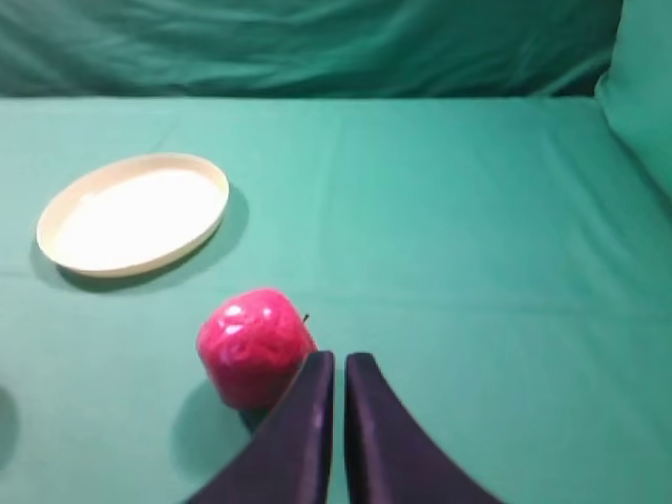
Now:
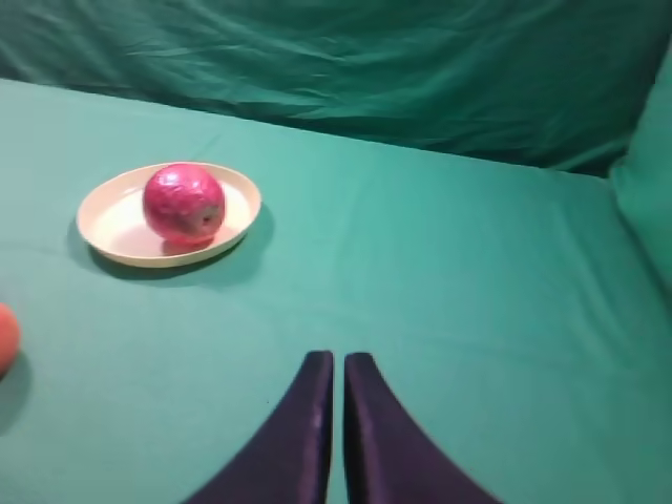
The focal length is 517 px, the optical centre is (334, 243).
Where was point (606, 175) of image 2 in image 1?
[593, 94]
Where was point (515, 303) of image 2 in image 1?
[515, 247]
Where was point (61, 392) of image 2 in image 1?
[45, 429]
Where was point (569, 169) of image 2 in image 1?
[553, 93]
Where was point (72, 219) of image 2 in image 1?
[33, 240]
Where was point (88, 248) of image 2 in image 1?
[55, 266]
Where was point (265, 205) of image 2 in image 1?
[235, 187]
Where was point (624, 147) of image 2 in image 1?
[607, 60]
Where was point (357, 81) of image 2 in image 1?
[311, 37]
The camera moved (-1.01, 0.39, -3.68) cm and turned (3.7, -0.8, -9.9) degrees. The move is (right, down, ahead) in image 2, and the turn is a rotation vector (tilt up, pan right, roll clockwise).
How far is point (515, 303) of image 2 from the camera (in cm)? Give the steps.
Same point in image 1: (515, 247)
Lens distortion: small
Without the rotation = (515, 247) rotated by (-3.7, 0.8, 9.9) degrees = (518, 312)
Shift in y = 312 − 303 = 9 px, too small to triangulate
Estimated depth ≈ 48.8 cm
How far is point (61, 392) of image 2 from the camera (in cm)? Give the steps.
Same point in image 1: (45, 429)
Lens distortion: small
Without the rotation = (45, 429) rotated by (-3.7, 0.8, 9.9) degrees = (17, 413)
Shift in x = 17 − 61 = -44 px
Pixels from centre = 17 − 334 = -317 px
Depth = (focal length × move right − pixels from centre × move ahead) ÷ shift = (517 × (-1.01) − (-317) × (-3.68)) ÷ (-44) = (-522.17 − 1166.56) ÷ (-44) = -1688.73 ÷ (-44) = 38.4 cm
